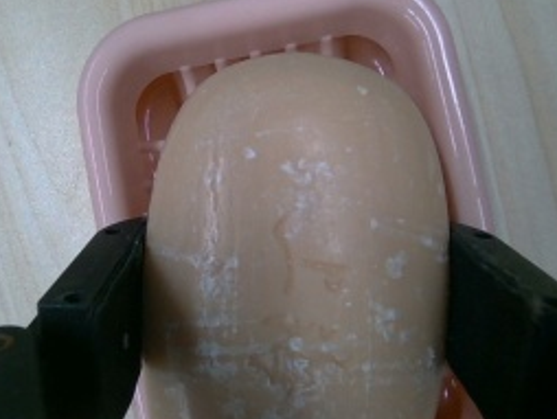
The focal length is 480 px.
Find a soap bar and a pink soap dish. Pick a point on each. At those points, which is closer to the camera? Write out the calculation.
Soap bar: at (297, 264), depth ≈ 7.0 cm
Pink soap dish: at (358, 16), depth ≈ 10.6 cm
Comparison: 7.0 < 10.6
Answer: soap bar
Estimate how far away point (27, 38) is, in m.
0.142
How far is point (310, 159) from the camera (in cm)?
7.2
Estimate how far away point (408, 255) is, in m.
0.074
